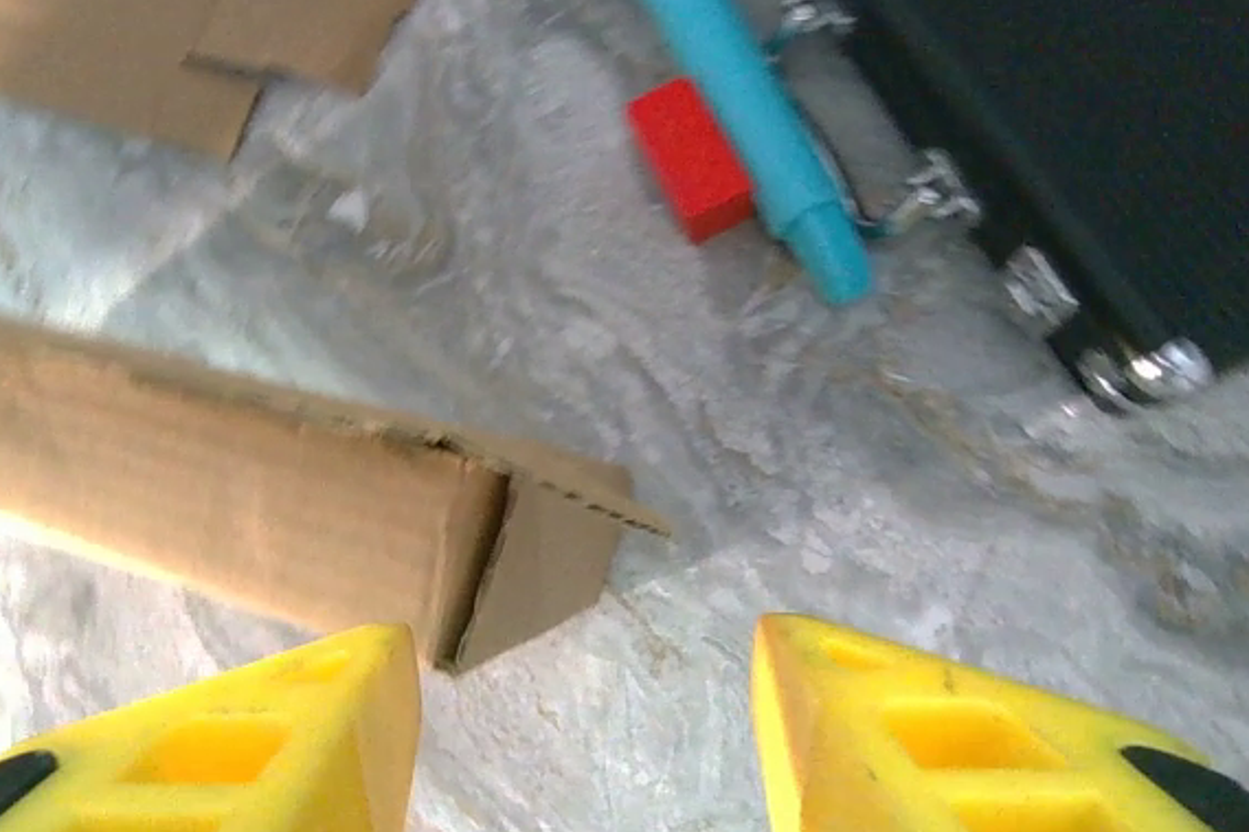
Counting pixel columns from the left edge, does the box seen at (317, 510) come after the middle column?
no

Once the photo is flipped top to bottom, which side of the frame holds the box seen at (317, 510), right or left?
left

